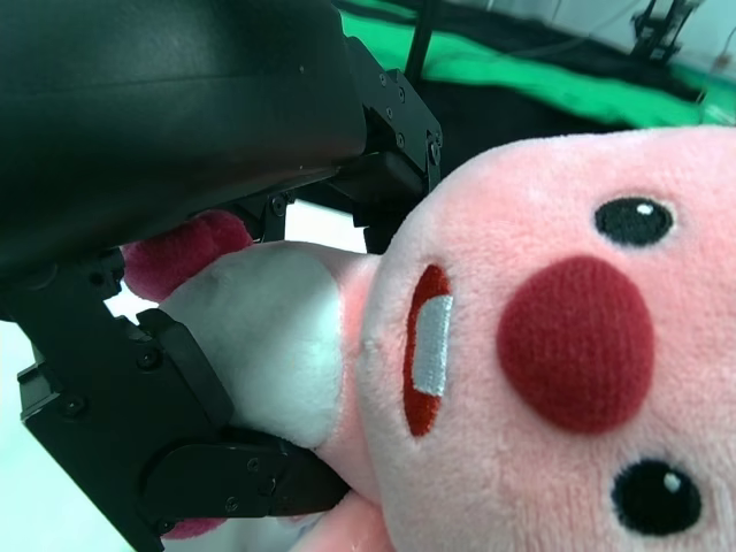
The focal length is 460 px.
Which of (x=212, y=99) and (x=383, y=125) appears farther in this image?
(x=383, y=125)

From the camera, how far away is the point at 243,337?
0.295ft

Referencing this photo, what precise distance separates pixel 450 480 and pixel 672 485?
27 mm

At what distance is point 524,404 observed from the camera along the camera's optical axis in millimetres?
61

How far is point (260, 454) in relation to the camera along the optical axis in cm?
8.8

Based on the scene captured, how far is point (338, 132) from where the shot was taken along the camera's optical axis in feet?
0.27

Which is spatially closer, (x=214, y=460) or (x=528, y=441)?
(x=528, y=441)

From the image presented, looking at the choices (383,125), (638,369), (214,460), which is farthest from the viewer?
(383,125)

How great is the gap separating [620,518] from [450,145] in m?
0.73

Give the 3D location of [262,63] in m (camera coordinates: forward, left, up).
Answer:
(0.068, 0.017, 0.032)

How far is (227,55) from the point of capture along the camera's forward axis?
0.06 m

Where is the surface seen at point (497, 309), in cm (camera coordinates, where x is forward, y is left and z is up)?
(6.6, -1.8, -0.5)

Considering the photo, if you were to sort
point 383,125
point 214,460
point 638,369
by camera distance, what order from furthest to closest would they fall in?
point 383,125
point 214,460
point 638,369

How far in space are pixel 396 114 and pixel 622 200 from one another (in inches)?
2.64

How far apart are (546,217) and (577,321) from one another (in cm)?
1.7

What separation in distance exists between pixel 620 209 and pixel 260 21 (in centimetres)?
5.9

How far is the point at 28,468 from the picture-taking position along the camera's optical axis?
0.684 ft

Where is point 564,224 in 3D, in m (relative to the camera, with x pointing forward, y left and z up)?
(0.066, -0.028, 0.007)

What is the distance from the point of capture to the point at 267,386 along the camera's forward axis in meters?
0.09

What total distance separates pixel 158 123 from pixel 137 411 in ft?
0.16

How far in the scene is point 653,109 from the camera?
71.2cm

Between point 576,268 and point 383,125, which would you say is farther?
point 383,125

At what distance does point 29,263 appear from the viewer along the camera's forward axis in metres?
0.06
